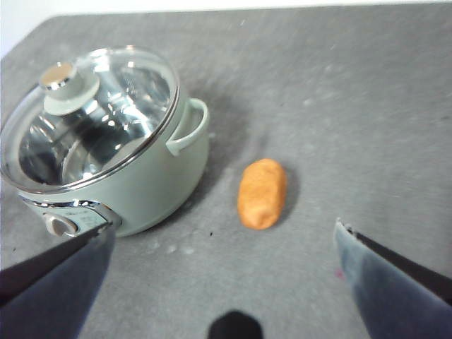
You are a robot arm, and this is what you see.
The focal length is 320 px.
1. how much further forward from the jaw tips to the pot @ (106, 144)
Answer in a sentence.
The fingertips would come level with the pot @ (106, 144) after a forward move of 360 millimeters.
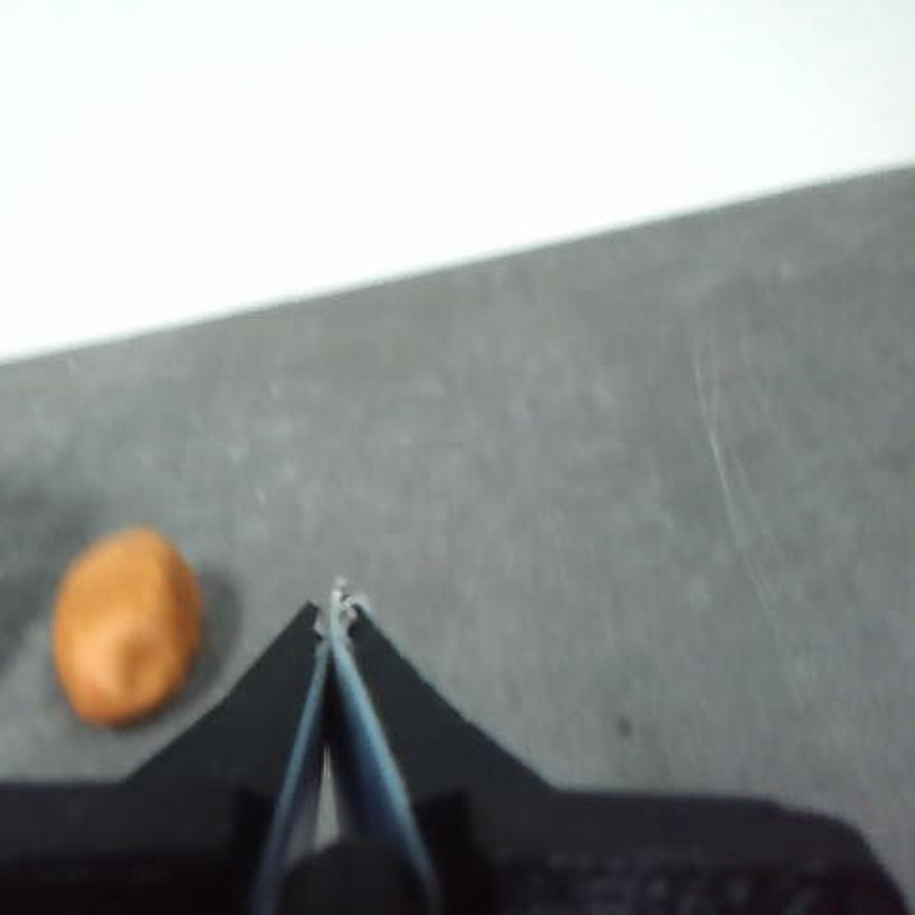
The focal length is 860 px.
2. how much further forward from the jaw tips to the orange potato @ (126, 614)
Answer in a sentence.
The fingertips would come level with the orange potato @ (126, 614) after a forward move of 184 millimeters.
